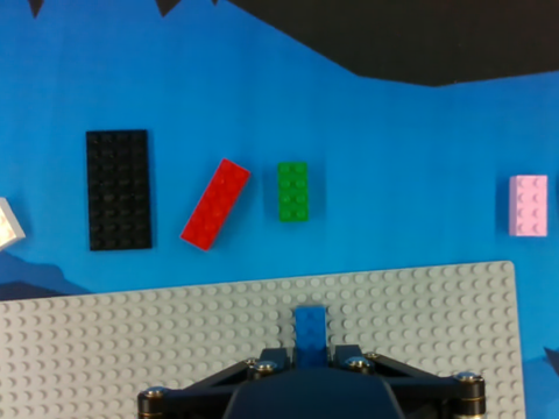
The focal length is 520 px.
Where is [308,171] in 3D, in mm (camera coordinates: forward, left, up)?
(288, -16, 21)

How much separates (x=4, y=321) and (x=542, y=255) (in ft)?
0.965

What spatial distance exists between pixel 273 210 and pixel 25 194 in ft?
0.441

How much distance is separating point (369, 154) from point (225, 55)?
0.096 meters

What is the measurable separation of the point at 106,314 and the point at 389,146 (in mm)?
179

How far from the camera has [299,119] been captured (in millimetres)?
289

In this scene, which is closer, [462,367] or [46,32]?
[462,367]

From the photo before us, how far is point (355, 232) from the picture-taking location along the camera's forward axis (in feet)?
0.936

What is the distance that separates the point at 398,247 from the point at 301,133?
0.082m

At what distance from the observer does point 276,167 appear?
0.948 ft

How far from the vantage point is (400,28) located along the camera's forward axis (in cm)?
28.7

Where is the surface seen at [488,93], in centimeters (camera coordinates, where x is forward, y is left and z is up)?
(28.3, -11.5, 6.4)

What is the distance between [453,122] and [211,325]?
17.2cm

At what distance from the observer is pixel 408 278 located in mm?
282

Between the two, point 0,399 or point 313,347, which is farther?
point 0,399

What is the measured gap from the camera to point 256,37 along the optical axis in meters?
0.292

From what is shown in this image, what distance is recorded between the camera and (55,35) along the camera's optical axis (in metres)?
0.298

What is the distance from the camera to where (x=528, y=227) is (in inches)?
10.60

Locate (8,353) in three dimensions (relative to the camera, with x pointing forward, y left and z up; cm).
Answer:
(29.4, 14.5, -7.8)

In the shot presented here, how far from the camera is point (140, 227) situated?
11.39 inches
